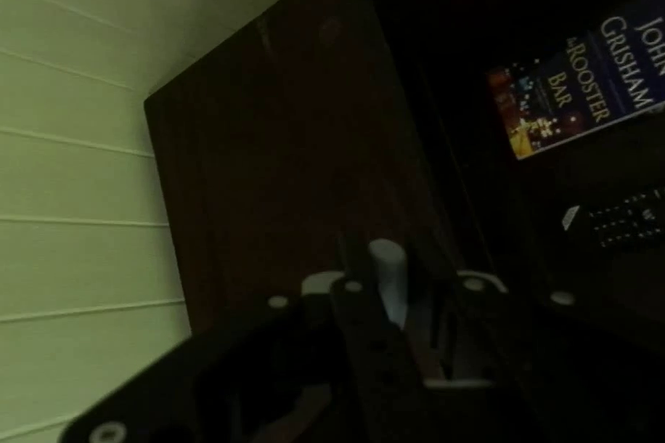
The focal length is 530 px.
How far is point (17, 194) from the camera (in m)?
0.466
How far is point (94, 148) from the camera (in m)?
0.550
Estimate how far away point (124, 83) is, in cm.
61.6
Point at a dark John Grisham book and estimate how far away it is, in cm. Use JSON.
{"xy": [647, 59], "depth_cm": 50.3}
